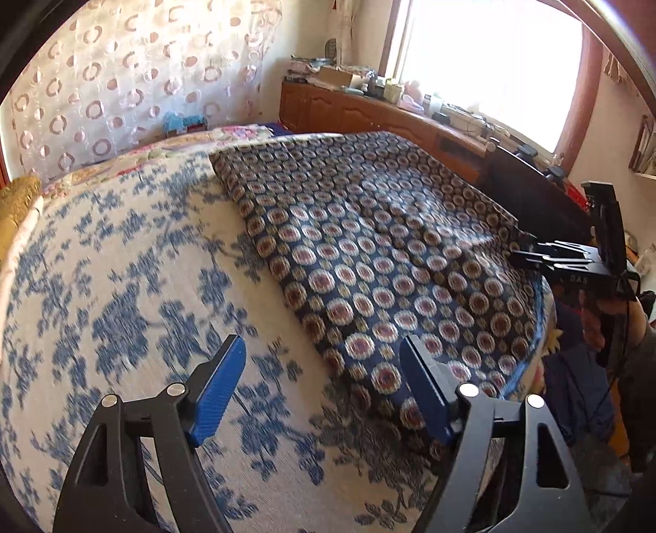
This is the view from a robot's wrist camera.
- what is distance between point 476,320 and point 119,374
Give it in metres. No need to be exact.
- Roughly 0.24 meters.
- Would you say point 229,101 lies more than 3.3 meters from where the camera is? Reply YES or NO.
- NO
- Please tell me the depth of point 476,320 as seen from the camera. Give it in metres. No need to be exact.
- Roughly 0.16 meters.
- From the camera's viewpoint, is point 119,374 closer in than point 458,183? Reply YES or NO.
- YES
- What distance separates point 458,183 from point 229,101? Give it in metres. No need to be exact.
- Roughly 2.04 meters in a straight line.
- does the camera sit more than 0.07 meters from point 463,274
Reply YES or NO.
- YES
- For this image, determine the depth of point 431,269. Give it in metres. No need to be exact.
- Point 431,269 sits about 0.19 meters away.
